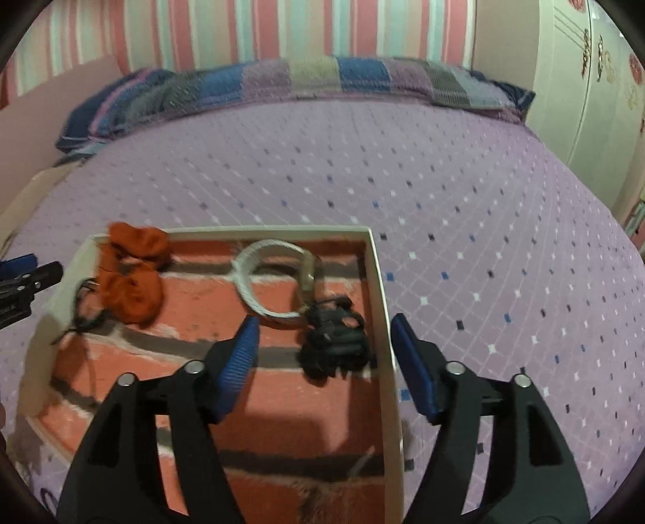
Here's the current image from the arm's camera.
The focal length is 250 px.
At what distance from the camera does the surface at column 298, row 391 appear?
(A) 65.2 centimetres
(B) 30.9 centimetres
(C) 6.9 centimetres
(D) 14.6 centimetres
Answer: D
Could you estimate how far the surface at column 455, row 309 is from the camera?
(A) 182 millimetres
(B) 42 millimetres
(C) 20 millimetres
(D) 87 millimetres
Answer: A
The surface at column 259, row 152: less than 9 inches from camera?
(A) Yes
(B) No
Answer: B
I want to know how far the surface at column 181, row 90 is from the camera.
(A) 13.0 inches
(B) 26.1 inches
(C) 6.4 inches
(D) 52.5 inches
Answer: B
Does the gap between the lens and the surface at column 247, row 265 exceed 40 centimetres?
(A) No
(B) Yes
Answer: A
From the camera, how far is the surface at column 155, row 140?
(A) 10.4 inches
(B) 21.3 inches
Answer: B
